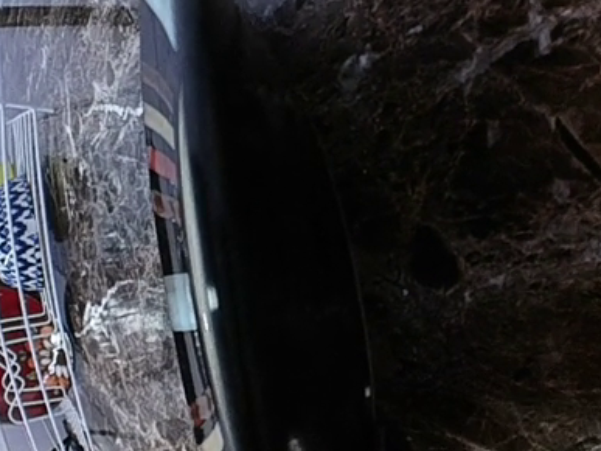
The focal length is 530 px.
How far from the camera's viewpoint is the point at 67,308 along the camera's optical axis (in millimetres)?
530

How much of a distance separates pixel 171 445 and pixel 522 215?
306mm

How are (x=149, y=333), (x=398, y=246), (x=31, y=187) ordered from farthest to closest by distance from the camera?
(x=31, y=187) → (x=149, y=333) → (x=398, y=246)

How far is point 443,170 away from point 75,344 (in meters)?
0.523

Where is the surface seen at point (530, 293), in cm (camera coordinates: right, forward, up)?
(5.1, 11.1, -1.6)

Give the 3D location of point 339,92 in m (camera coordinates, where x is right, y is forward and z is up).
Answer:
(0.011, 0.148, 0.038)

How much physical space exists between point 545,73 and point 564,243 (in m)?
0.036

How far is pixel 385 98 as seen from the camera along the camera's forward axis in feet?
0.439

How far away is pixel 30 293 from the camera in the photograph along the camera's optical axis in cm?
50.0

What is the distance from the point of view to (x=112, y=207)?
334 millimetres

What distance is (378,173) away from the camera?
5.57 inches

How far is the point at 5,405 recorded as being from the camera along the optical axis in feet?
1.643

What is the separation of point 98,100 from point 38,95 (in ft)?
0.781

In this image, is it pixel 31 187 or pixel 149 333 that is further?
pixel 31 187

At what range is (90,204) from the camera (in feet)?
1.242

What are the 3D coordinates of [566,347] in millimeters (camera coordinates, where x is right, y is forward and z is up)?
(58, 105, -28)

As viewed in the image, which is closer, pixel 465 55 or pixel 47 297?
pixel 465 55

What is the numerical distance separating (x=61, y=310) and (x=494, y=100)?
53.2 cm

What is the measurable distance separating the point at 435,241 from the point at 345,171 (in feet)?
0.117

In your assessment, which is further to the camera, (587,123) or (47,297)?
(47,297)

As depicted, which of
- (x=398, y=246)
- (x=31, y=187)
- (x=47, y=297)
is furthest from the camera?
(x=47, y=297)

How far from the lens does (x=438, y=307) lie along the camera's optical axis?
0.437 feet

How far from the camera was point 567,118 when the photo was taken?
96mm
